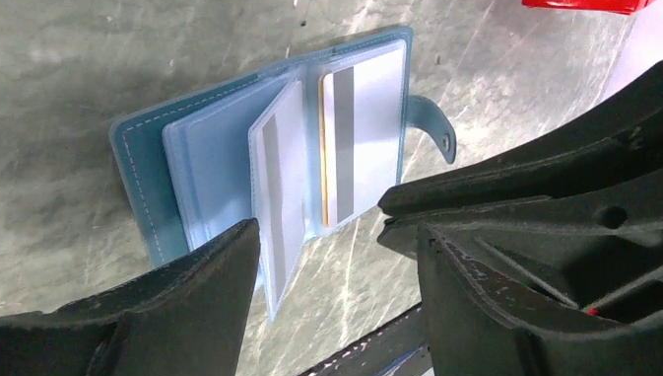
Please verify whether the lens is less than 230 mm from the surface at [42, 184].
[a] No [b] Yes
b
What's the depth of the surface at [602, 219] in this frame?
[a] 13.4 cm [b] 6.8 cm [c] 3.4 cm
a
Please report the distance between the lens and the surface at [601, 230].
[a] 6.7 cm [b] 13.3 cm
b
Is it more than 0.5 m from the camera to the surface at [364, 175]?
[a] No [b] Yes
a
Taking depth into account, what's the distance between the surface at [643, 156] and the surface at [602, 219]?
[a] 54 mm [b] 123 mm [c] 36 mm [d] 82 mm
c
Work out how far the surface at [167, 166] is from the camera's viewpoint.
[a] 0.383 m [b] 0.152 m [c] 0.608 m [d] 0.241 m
b
